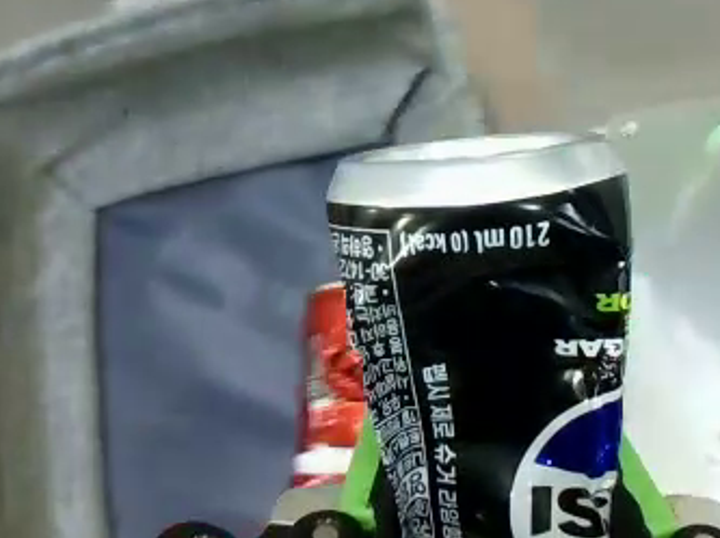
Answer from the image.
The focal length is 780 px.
- direct distance the surface at 645,294–the CAN basket near 44,160: 350 mm
- camera depth of the CAN basket near 44,160: 371 mm
- point-to-point distance the surface at 710,310–the surface at 407,199: 385 mm
- farther-by the surface at 710,310 vs the surface at 254,152: 62 mm
- estimated depth of the surface at 22,24: 1659 mm
- the surface at 117,498 camera depth: 332 mm
- estimated depth of the surface at 407,199: 110 mm
- camera range to the surface at 81,418: 341 mm
